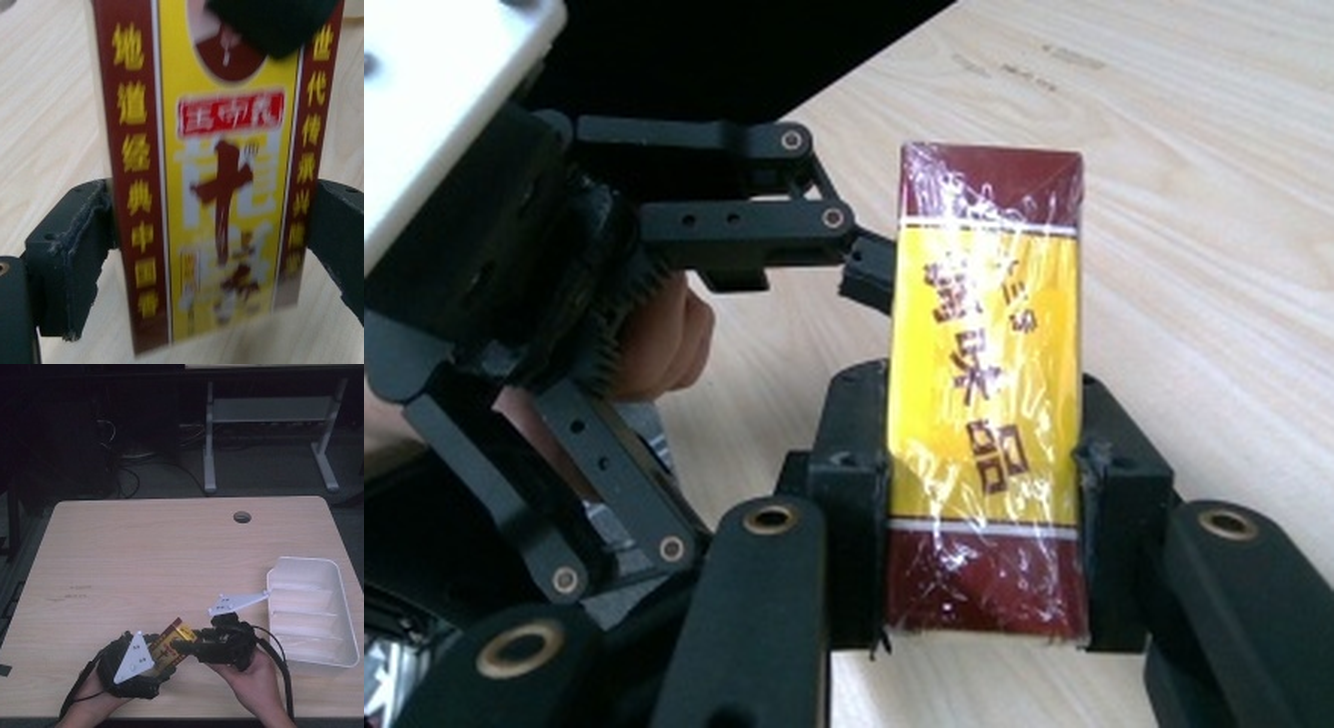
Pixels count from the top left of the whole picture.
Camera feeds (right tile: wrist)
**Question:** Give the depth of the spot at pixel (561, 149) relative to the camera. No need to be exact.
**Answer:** 15 cm

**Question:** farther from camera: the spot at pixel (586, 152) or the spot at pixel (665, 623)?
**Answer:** the spot at pixel (586, 152)

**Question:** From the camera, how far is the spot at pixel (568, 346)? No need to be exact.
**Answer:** 15 cm

